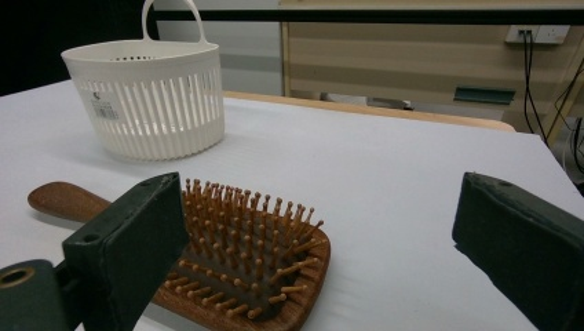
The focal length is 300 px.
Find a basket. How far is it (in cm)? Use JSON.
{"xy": [146, 80], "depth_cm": 26.0}
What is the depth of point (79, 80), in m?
0.273
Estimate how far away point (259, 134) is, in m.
0.360
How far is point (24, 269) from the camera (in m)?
0.055
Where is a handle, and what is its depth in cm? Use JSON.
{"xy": [59, 199], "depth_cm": 22.2}
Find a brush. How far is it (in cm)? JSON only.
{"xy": [244, 282], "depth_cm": 15.3}
